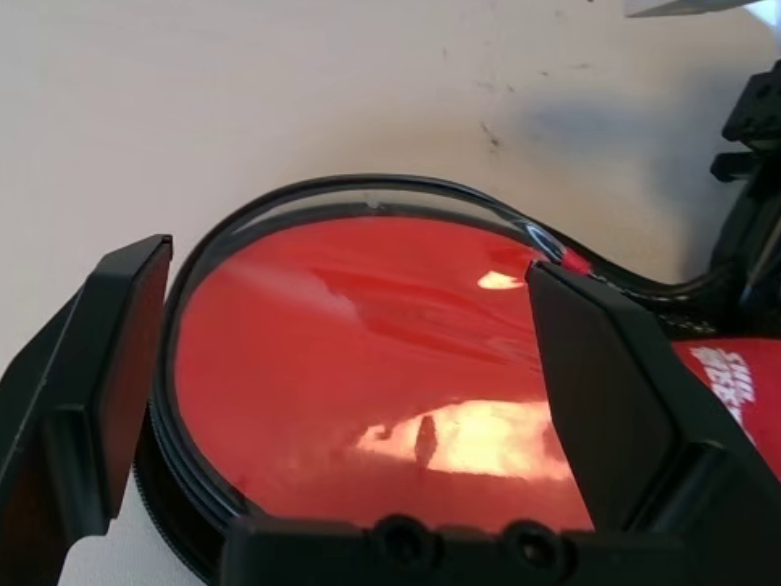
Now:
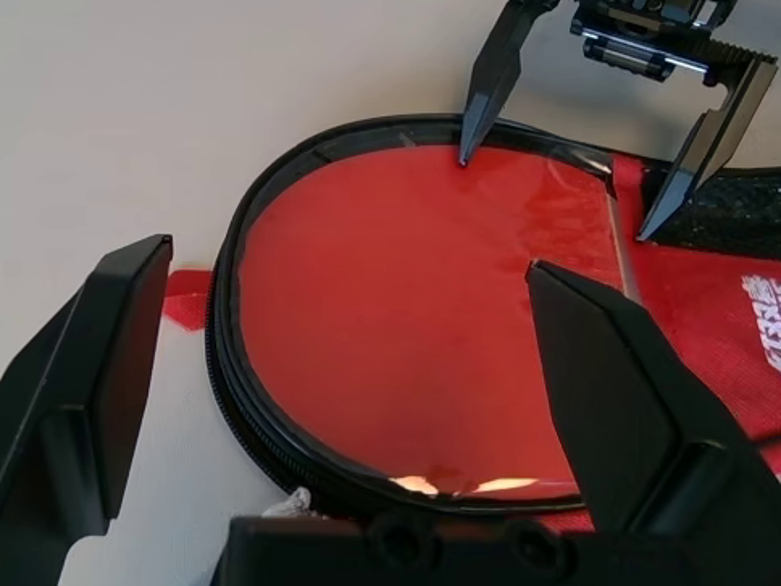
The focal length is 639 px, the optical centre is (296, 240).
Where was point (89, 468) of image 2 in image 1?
on the gripper
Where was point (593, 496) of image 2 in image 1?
on the gripper
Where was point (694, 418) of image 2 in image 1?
on the gripper
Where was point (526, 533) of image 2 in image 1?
on the gripper
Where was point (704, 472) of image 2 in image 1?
on the gripper
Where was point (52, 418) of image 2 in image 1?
on the gripper
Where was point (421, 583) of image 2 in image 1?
on the gripper
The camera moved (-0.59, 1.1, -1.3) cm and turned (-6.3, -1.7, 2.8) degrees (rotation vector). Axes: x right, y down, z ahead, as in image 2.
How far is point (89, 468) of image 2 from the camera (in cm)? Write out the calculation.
Match in image 1: it moves with the camera, so can't triangulate
Depth ≈ 8.3 cm
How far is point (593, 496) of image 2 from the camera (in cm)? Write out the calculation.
Match in image 1: it moves with the camera, so can't triangulate
Depth ≈ 9.6 cm
